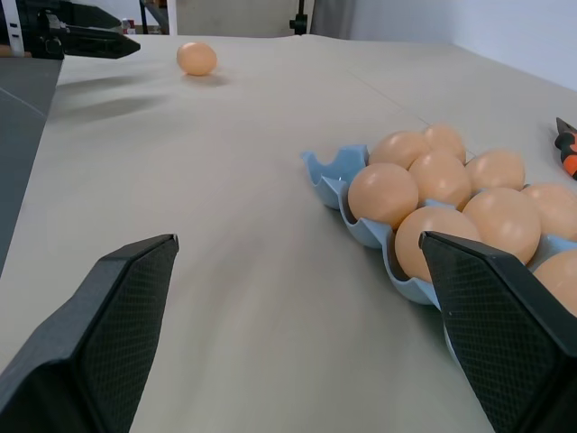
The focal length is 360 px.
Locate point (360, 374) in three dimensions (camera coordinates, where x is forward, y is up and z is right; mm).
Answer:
(161, -73, 35)

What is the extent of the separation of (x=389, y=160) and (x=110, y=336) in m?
0.230

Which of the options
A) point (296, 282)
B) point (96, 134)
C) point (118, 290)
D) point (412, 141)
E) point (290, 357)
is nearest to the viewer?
point (118, 290)

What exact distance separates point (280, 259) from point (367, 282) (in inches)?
2.06

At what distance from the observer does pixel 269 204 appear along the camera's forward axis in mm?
255

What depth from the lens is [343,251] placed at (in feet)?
0.741

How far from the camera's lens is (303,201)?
26.1 cm

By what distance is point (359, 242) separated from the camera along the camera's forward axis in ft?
0.748

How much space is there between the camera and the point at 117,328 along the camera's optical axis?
6.5cm

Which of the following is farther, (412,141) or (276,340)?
(412,141)

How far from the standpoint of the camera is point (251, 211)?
246 mm

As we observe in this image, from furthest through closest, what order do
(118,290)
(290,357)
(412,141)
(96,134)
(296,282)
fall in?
(96,134) → (412,141) → (296,282) → (290,357) → (118,290)

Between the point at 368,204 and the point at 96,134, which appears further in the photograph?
the point at 96,134

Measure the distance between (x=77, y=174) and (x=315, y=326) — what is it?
207 millimetres

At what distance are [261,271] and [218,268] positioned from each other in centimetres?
2.5

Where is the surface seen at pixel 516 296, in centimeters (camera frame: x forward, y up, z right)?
(6.5, -1.5, 4.3)

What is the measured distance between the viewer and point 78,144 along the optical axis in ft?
0.972

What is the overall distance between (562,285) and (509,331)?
0.135 meters

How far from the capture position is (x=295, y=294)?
19.4cm

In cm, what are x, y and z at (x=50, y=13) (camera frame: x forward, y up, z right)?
(33.6, 19.0, -22.2)

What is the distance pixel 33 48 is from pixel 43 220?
8.99 inches

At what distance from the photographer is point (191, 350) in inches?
6.40

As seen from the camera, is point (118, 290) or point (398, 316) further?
point (398, 316)
